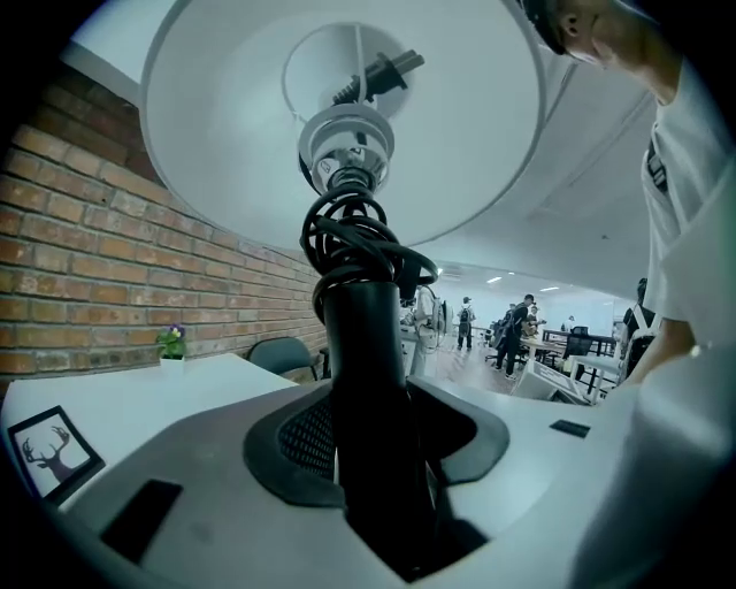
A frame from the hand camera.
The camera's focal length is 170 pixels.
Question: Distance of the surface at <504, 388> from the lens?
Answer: 222.4 cm

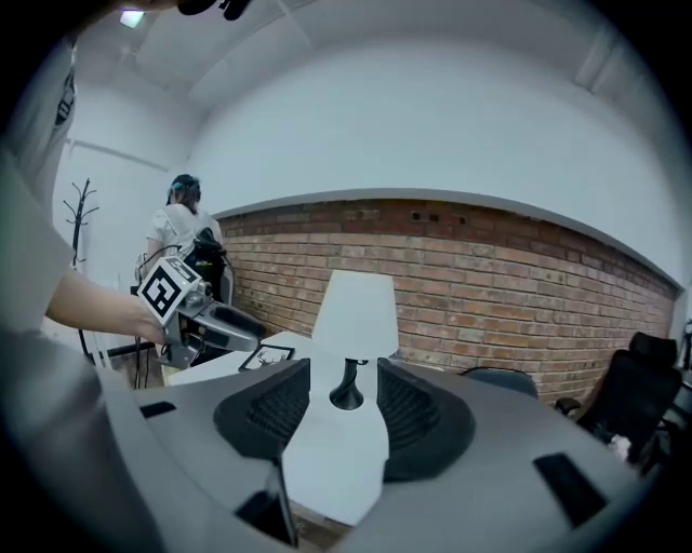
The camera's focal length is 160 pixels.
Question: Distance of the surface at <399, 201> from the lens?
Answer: 64.9 cm

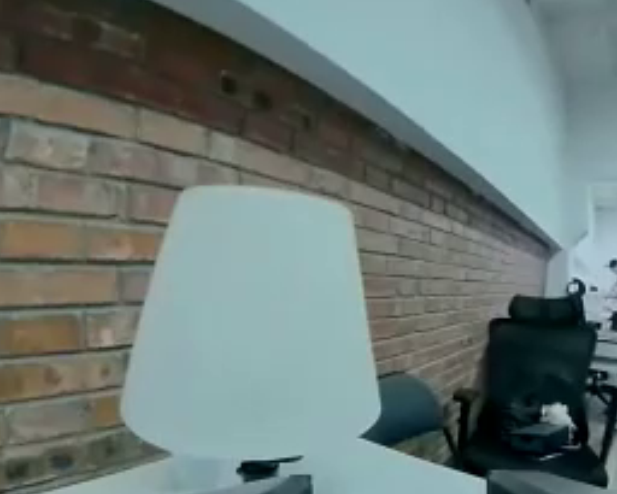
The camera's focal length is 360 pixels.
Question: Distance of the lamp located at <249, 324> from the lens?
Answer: 23.7 cm

